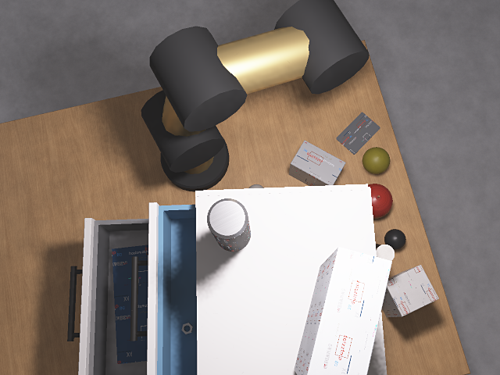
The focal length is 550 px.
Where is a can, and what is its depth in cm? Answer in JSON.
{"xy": [230, 224], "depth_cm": 69.0}
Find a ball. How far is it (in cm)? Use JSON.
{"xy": [376, 160], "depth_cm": 111.2}
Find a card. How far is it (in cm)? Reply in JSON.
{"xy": [358, 133], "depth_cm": 118.4}
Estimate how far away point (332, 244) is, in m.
0.814
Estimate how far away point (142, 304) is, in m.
0.981
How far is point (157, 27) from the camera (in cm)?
196.7
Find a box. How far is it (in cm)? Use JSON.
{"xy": [408, 292], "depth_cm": 97.3}
